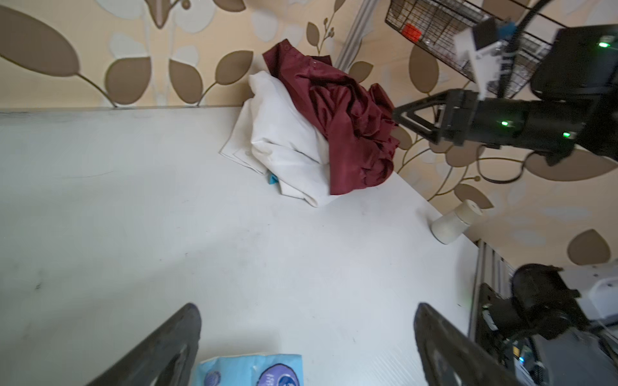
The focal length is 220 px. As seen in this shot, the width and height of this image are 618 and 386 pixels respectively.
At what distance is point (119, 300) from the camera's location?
0.230m

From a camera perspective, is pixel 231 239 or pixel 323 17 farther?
pixel 323 17

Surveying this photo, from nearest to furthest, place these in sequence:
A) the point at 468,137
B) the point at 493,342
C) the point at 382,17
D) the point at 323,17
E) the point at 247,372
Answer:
the point at 247,372, the point at 468,137, the point at 493,342, the point at 323,17, the point at 382,17

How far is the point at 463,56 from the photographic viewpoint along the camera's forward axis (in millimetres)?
316

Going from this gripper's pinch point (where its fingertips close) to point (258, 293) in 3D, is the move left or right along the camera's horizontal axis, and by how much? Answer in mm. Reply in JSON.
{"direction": "left", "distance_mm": 67}

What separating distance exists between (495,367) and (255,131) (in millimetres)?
420

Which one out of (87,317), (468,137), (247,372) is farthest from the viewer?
(468,137)

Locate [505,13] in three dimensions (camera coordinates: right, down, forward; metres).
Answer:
(0.475, -0.402, 0.520)

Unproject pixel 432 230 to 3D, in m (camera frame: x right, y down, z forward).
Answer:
(0.335, 0.098, 0.582)

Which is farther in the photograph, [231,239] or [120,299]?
[231,239]

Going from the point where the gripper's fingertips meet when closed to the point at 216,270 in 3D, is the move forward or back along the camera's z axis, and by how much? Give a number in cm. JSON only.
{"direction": "forward", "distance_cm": 19.7}

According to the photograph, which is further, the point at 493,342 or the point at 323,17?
the point at 323,17

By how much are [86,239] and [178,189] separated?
12.2cm

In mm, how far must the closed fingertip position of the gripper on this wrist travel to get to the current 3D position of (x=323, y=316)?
249

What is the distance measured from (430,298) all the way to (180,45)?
693mm

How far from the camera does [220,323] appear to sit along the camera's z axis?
0.255 m

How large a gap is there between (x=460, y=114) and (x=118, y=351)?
468 millimetres

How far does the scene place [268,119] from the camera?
0.431m

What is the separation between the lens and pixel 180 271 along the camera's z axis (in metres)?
0.272

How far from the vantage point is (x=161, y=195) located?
32.7cm

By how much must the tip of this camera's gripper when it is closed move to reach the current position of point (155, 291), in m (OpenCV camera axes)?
(-0.175, 0.057, 0.154)

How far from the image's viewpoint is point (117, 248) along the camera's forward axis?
25.9 cm

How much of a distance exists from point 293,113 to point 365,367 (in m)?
0.431

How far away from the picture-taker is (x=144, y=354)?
65 mm

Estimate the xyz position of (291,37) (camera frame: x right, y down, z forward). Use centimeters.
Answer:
(-4.6, -39.8, 59.5)

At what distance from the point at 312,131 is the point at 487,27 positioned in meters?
0.311

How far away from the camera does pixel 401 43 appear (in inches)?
27.29
